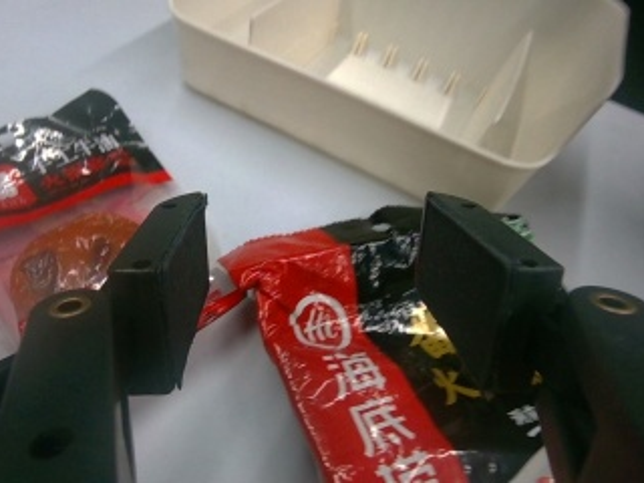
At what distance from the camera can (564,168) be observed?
0.321 m

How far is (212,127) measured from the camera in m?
0.261

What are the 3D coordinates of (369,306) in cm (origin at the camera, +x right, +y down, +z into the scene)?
(2.0, 2.8, 18.8)

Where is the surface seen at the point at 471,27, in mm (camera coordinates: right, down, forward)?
(101, -145, 303)

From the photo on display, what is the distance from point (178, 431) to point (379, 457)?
0.239 ft

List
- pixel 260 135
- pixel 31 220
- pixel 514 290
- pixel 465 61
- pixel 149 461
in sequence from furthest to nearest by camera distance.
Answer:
pixel 465 61, pixel 260 135, pixel 31 220, pixel 149 461, pixel 514 290

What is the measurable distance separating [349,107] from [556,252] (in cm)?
14.8

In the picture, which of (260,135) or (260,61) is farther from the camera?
(260,135)

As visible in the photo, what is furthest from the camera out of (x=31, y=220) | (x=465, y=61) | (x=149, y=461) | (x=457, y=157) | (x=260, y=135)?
(x=465, y=61)

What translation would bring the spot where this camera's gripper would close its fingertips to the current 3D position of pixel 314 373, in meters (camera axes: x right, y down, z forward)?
(0.002, 0.051, 0.047)

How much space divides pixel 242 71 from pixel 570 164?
0.791 feet

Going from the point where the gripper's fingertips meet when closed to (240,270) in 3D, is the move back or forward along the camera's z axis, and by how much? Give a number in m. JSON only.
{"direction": "forward", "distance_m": 0.061}

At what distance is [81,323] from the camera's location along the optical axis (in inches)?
2.61

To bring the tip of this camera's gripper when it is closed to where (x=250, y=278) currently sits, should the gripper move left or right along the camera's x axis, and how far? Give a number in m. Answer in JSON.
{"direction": "left", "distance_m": 0.023}

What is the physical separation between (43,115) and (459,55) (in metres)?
0.275

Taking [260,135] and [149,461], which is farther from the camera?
[260,135]

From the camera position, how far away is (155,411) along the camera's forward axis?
15.8 cm

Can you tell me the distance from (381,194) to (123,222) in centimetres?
14.4

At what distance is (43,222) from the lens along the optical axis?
0.175 metres

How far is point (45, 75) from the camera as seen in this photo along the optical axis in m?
0.256

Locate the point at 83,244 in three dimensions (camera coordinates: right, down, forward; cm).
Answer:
(-9.6, 0.1, 16.8)

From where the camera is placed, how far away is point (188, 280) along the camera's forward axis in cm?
8.9

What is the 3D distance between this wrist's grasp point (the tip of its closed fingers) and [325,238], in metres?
0.088

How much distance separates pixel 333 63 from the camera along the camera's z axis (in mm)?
331

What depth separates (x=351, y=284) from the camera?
0.608ft

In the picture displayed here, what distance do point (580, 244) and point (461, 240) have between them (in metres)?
0.222

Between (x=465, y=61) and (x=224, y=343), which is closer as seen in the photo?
(x=224, y=343)
